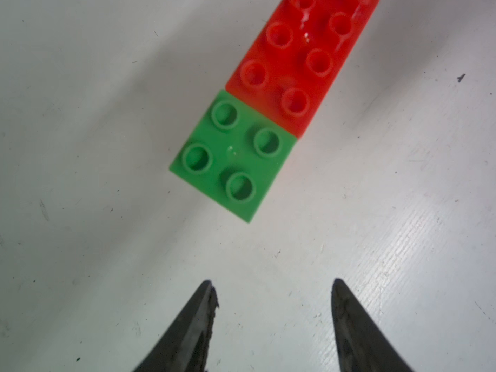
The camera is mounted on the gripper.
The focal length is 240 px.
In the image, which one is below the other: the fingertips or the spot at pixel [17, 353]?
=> the spot at pixel [17, 353]
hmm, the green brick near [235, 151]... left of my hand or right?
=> left
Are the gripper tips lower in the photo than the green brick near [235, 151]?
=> yes
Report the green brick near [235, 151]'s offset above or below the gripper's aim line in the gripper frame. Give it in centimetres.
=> 5.5 centimetres up
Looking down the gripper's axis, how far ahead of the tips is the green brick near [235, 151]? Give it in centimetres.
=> 0.8 centimetres
